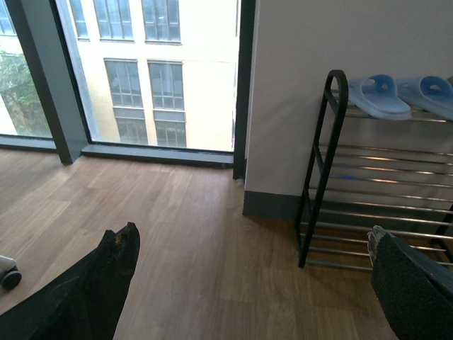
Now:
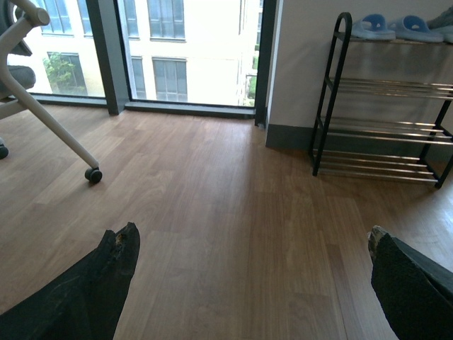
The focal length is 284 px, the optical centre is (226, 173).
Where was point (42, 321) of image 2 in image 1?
on the gripper
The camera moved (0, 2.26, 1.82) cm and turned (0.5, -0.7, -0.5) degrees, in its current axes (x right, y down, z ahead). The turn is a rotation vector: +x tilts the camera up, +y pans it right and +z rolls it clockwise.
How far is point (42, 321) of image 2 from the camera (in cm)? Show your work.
Same point in image 1: it moves with the camera, so can't triangulate
Estimated depth ≈ 5.9 cm
